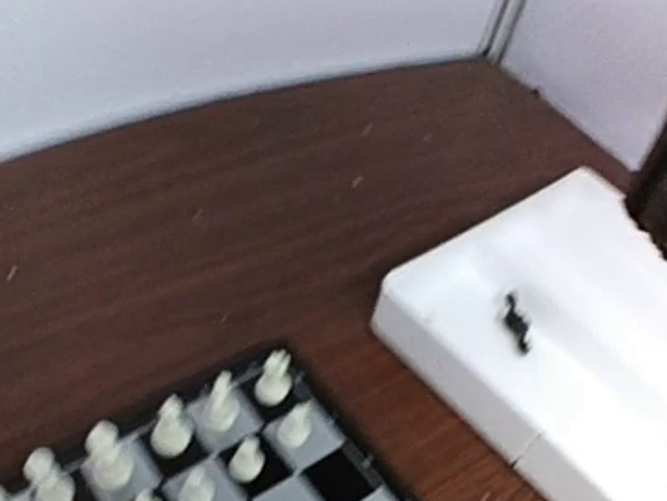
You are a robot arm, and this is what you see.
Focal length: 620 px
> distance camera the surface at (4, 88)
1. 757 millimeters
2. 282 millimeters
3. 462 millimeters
3.
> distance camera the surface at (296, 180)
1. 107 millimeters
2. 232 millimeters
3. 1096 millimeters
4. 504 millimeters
4.
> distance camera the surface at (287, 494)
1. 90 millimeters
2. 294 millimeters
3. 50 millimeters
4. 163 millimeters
2.
